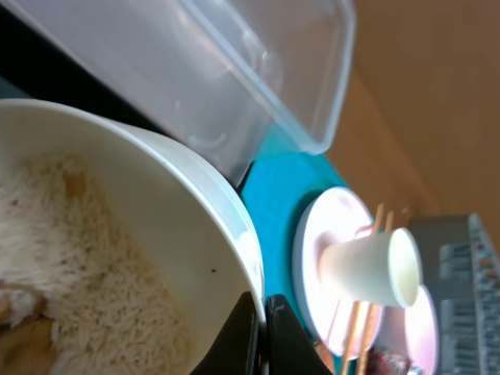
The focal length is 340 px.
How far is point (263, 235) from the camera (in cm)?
31.4
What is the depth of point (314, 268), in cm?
35.8
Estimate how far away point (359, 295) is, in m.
0.340
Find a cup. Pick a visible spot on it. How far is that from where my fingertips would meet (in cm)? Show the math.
Where the fingertips would meet: at (260, 308), depth ≈ 9.5 cm
Cup: at (370, 266), depth ≈ 31.5 cm
Ahead = object depth - fingertip depth = 31.5 - 9.5 = 22.0 cm
Right of the fingertips ≈ 10.0 cm
Down from the fingertips ≈ 3.8 cm
Total distance = sqrt(ahead^2 + right^2 + down^2) = sqrt(22.0^2 + 10.0^2 + 3.8^2) = 24.5 cm
